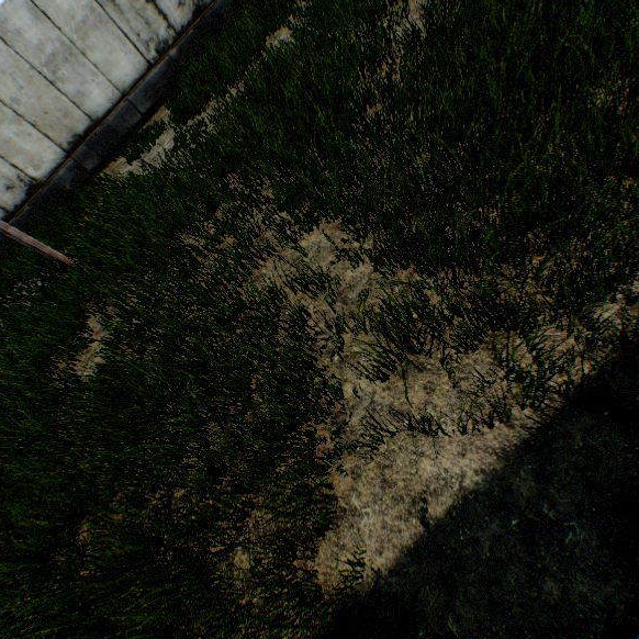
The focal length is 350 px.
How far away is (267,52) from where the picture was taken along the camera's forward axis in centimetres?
741

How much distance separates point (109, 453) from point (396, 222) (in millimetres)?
4419

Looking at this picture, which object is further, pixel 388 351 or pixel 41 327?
pixel 41 327

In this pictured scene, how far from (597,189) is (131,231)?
7511mm

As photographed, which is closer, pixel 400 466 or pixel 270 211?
pixel 400 466

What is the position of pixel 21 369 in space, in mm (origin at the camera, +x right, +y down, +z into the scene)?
(-5444, 908, 6343)

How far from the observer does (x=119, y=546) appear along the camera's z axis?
3690 mm

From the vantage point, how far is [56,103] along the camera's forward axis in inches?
376

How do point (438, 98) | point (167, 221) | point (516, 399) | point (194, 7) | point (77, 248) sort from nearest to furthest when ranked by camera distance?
point (516, 399), point (438, 98), point (167, 221), point (77, 248), point (194, 7)

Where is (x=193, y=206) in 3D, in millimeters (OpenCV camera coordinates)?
(-2230, -1998, 6124)

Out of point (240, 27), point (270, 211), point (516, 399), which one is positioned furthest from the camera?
point (240, 27)

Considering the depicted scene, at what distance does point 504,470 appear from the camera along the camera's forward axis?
268 cm

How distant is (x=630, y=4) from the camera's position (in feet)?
12.3

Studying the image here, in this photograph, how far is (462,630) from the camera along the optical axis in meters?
2.42

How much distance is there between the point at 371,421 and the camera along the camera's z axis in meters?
3.32

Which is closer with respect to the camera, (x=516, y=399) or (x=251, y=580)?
(x=516, y=399)

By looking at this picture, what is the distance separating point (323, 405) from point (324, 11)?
29.4 feet

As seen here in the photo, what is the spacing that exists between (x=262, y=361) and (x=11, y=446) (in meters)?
4.78

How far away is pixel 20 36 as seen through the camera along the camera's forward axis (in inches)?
336

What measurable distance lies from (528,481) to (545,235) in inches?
78.2

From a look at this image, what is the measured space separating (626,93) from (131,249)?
7.21m

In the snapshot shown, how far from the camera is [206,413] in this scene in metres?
4.16

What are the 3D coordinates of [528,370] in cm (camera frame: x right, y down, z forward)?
(157, 38, 269)
